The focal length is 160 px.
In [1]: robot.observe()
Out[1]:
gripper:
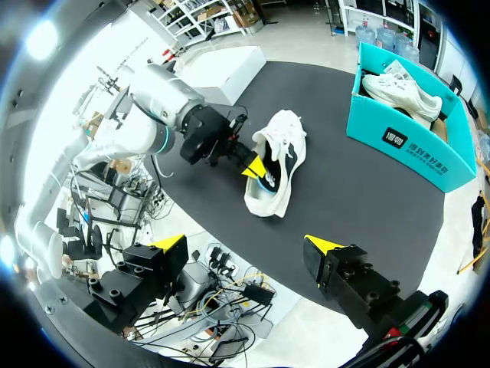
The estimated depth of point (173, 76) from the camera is 11 inches.
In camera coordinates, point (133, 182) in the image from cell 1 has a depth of 73 inches.
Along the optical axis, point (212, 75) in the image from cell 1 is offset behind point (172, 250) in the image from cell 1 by 17 inches.
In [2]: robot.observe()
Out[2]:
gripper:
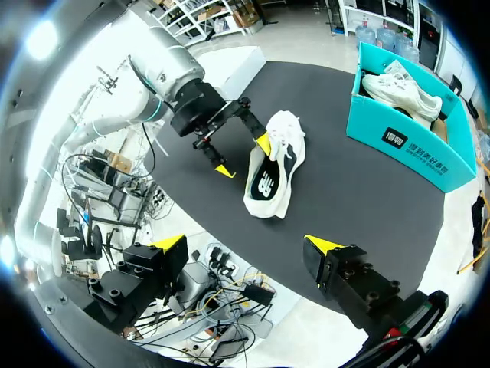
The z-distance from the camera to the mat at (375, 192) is 12 inches.
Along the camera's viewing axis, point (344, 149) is 14 inches out.
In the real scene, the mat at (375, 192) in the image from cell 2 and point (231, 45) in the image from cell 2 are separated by 136 inches, point to point.
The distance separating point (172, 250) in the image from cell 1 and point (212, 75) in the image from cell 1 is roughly 25 inches.
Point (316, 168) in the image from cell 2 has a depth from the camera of 15 inches.
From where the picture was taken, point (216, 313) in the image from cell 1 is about 32 inches away.
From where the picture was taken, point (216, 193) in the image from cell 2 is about 19 inches away.
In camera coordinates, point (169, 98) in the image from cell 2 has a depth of 10 inches.
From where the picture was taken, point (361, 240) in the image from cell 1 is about 11 inches away.
